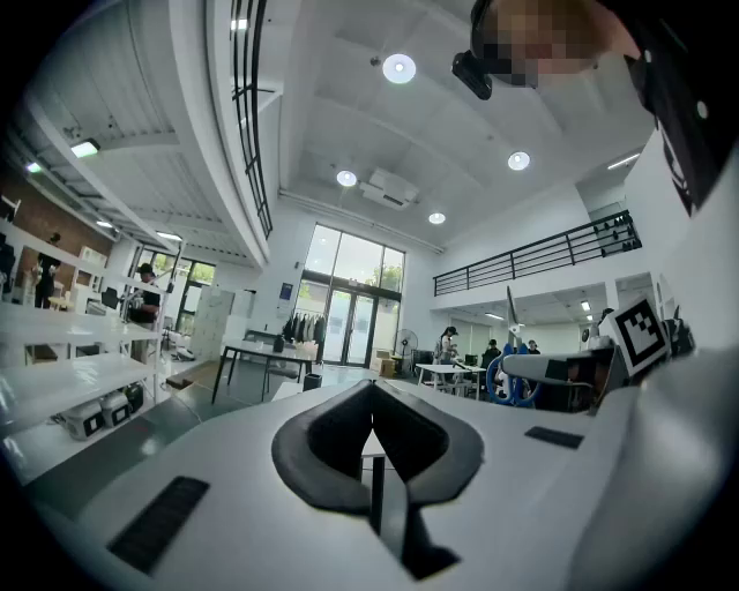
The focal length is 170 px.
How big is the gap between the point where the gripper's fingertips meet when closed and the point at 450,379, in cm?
335.8

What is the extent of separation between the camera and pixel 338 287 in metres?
5.36

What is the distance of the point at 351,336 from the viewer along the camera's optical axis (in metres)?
5.30

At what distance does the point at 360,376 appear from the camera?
13.959 feet

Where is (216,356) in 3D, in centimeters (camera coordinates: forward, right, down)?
(317.6, -361.3, 144.7)

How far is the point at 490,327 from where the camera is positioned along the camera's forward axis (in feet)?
23.43

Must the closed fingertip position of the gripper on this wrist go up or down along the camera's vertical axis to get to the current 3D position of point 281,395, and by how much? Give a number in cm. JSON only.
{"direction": "down", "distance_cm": 50.0}

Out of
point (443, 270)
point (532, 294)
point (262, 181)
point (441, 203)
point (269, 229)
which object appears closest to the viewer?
point (262, 181)

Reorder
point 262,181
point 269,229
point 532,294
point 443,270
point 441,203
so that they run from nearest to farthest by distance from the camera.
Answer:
point 262,181 → point 532,294 → point 269,229 → point 441,203 → point 443,270

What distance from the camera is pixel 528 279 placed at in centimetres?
343.2

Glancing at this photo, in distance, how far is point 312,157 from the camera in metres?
4.19

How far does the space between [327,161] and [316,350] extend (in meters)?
5.57

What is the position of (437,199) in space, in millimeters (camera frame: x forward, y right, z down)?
(5182, 2204, -3183)

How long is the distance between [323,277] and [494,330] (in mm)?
7371

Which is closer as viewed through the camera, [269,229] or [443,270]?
[269,229]

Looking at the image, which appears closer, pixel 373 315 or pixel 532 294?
pixel 532 294

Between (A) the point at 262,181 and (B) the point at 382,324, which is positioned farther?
(B) the point at 382,324

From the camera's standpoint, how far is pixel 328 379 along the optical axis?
3.60 metres

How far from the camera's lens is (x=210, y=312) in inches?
130.34

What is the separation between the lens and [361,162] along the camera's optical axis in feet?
14.32

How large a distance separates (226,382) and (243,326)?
73.34 inches

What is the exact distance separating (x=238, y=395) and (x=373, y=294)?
4.59 meters

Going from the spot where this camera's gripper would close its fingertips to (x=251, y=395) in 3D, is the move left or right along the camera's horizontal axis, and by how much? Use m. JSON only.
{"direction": "left", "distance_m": 1.669}

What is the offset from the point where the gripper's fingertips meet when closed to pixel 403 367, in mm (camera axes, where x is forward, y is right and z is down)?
(4909, 987, 2173)

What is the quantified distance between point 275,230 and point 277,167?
5.795 feet

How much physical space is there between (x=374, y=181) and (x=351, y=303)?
3.70 meters

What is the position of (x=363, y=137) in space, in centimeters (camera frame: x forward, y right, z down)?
(362.8, -19.8, -407.6)
